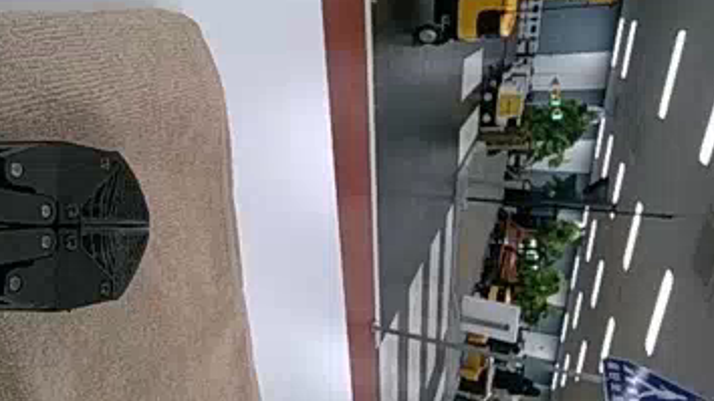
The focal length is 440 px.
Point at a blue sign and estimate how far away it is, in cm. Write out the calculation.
Location: (642, 395)
Opposite edges: (604, 388), (686, 388)
Size in pixels = 686 - 604 = 82 px
Real size ≈ 48.0 cm
Distance from the camera = focal length × real size / size in pixels = 440 × 48.0 / 82 = 257.6 cm
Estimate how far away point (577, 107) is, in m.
8.62
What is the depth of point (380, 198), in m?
3.38
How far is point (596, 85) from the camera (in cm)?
1257.2
